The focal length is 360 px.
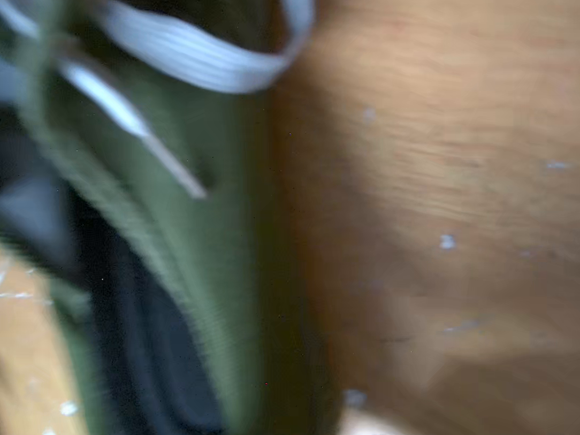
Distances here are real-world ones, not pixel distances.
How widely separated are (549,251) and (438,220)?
29mm

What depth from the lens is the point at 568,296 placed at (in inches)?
3.78

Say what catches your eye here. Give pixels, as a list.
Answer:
- black insole (149, 337)
- shoe (231, 270)

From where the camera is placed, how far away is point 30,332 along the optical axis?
19.8 centimetres

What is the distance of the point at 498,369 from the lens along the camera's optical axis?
0.329 ft

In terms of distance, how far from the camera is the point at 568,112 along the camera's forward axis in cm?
10.1

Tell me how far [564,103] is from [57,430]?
0.838 ft

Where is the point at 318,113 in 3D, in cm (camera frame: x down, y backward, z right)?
(-3.3, -13.0, 1.0)

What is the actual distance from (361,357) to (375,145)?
0.213 ft

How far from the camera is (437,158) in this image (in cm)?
11.3

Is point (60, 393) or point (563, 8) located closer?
point (563, 8)

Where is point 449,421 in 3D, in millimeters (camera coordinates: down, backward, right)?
(57, -104, 47)

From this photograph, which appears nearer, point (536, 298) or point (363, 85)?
point (536, 298)

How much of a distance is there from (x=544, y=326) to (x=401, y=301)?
0.037 meters

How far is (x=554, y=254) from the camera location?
0.323 ft

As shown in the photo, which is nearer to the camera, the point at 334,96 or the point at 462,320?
the point at 462,320

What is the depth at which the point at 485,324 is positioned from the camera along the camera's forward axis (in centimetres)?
10.3

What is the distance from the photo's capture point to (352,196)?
0.123 meters
